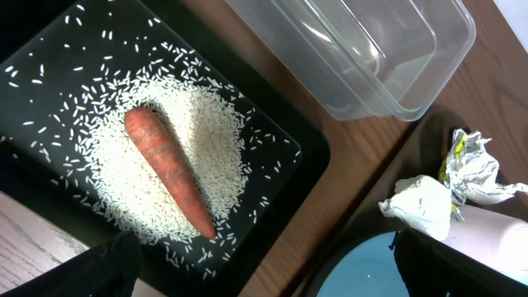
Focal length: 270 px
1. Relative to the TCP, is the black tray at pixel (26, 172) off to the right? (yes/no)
No.
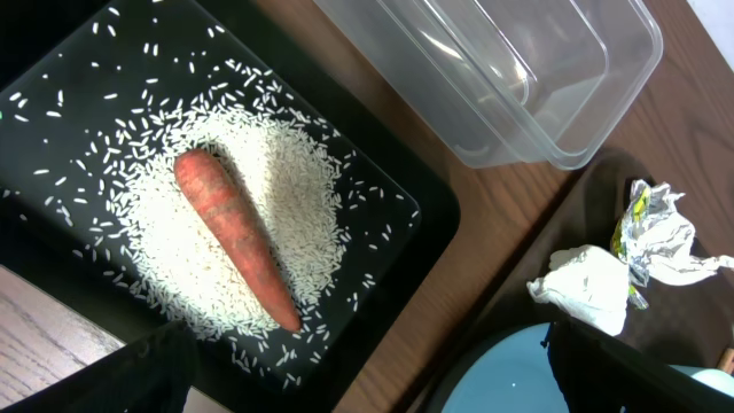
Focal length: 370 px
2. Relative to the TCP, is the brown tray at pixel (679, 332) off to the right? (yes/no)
Yes.
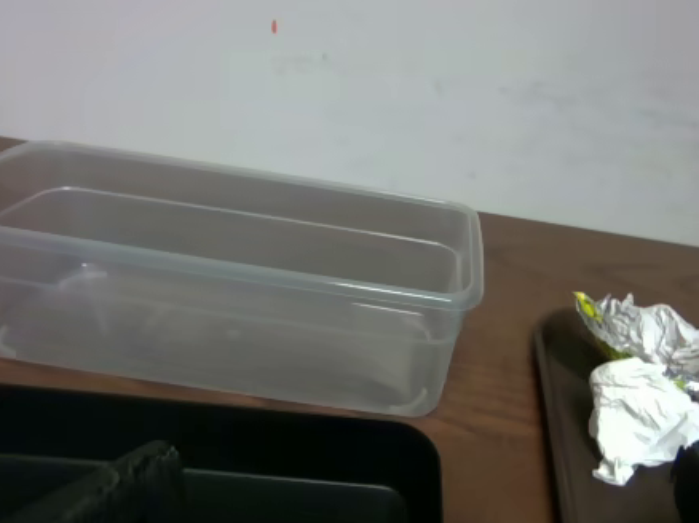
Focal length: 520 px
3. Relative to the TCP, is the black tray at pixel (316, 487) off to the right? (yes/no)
No.
